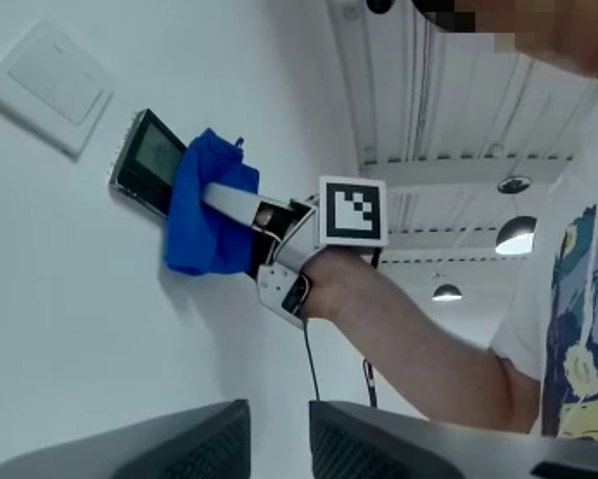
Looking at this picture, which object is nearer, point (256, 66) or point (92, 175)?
point (92, 175)

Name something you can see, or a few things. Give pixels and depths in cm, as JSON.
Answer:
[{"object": "cloth", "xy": [206, 206], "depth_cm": 27.2}, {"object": "panel", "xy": [142, 156], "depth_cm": 21.0}]

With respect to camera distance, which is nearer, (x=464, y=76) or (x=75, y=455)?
(x=75, y=455)

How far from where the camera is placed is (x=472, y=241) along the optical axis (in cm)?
240.8

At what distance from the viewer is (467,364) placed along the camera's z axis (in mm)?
233

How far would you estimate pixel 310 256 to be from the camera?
0.24 metres

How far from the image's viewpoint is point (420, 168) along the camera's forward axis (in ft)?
5.92

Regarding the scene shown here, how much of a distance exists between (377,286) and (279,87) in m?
0.54

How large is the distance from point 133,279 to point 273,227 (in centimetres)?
14.1

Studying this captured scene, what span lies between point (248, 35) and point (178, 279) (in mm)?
481

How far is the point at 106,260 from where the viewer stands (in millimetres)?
178

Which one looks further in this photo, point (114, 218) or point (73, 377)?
point (114, 218)

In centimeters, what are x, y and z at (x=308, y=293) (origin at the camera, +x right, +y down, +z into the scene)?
(1.0, 5.4, 25.9)

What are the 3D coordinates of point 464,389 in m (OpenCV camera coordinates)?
(0.176, 0.150, 0.222)

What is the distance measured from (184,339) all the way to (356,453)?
9.26 inches

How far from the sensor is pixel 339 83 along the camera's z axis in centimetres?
113.5

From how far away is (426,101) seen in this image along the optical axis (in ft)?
4.40

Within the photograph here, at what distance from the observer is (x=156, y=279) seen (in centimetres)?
22.8
